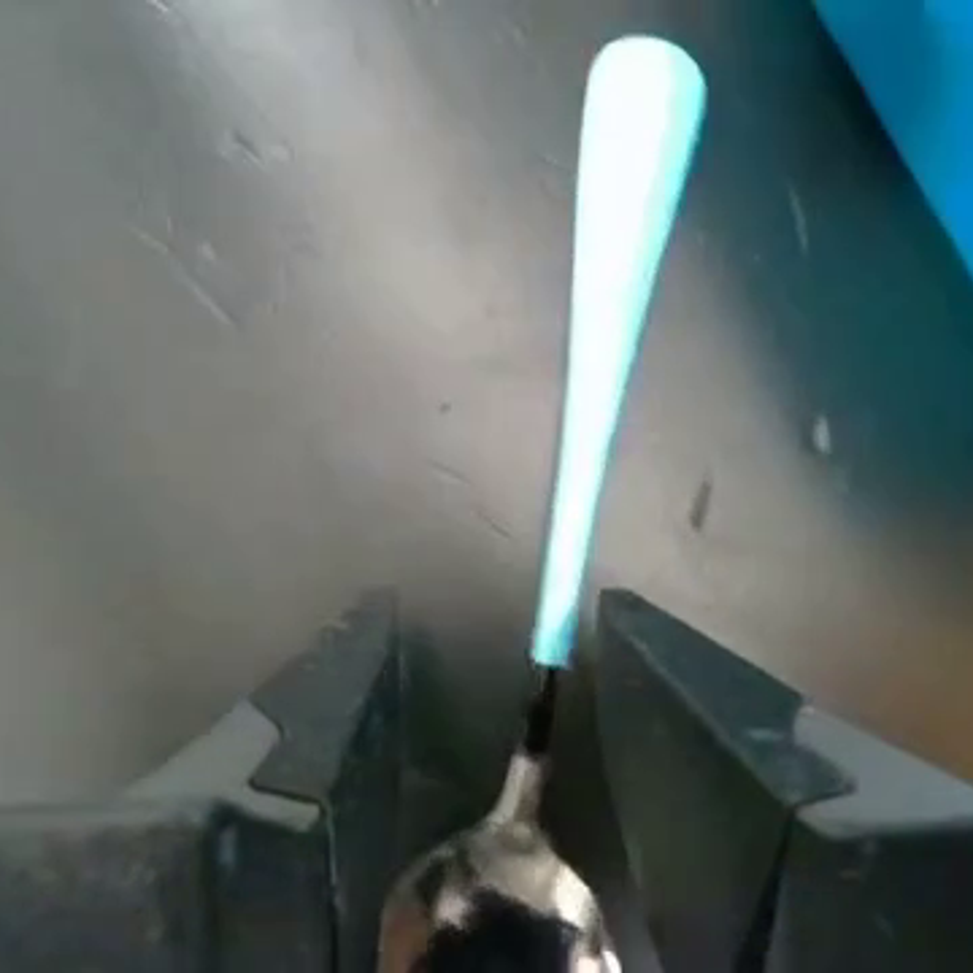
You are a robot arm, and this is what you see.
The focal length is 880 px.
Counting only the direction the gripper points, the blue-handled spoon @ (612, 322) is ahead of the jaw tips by 3.4 cm.
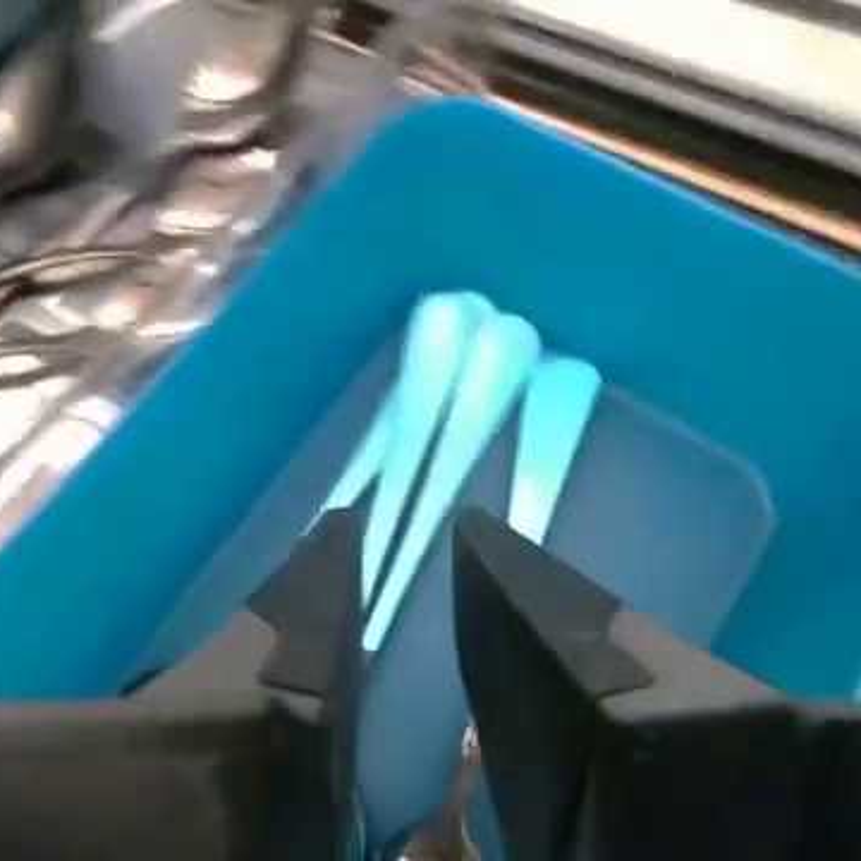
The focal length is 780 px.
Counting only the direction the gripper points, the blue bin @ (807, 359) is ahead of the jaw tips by 6.2 cm.
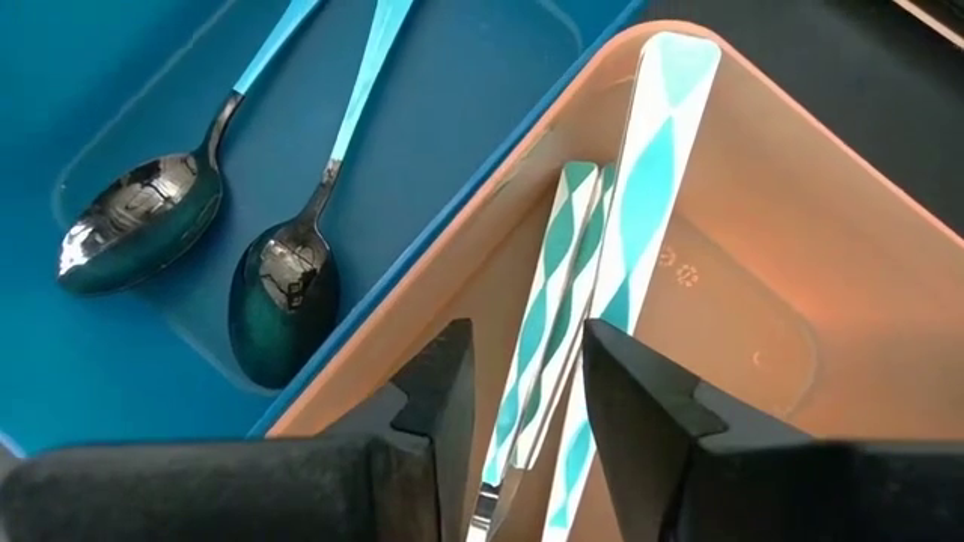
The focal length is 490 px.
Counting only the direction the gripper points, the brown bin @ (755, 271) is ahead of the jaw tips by 5.6 cm.
